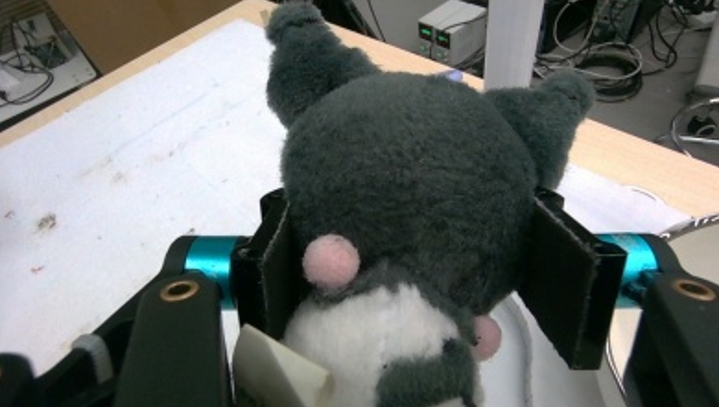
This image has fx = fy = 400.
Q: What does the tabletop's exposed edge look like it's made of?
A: Light-coloured wood
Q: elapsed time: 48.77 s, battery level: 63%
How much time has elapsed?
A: The elapsed time is 48.77 s.
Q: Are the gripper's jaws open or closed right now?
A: Partly open, around an object
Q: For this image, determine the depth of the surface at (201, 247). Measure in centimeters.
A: 8.1
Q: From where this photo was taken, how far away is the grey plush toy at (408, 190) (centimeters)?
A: 7.7
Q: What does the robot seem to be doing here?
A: It seems to be gripping a soft toy to pick it up or move it.
